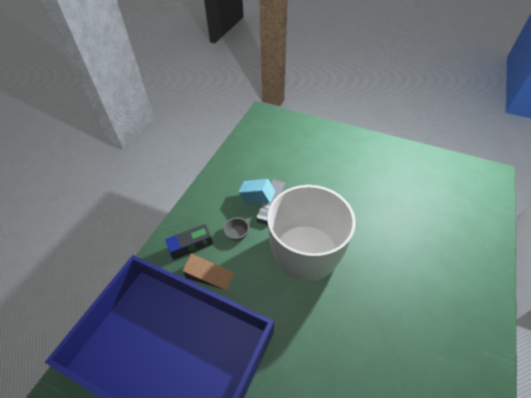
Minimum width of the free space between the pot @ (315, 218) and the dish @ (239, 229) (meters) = 0.062
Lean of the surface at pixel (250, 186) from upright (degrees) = 65
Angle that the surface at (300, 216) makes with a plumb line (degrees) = 9
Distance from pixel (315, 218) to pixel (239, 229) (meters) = 0.192
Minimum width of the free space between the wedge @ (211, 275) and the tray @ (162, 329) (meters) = 0.025
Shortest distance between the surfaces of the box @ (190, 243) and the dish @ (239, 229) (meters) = 0.034
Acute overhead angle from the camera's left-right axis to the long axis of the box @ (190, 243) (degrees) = 26
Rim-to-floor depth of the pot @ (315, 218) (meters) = 0.136
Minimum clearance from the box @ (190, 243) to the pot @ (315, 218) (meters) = 0.141
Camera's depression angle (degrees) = 50
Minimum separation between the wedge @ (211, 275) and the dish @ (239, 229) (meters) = 0.074
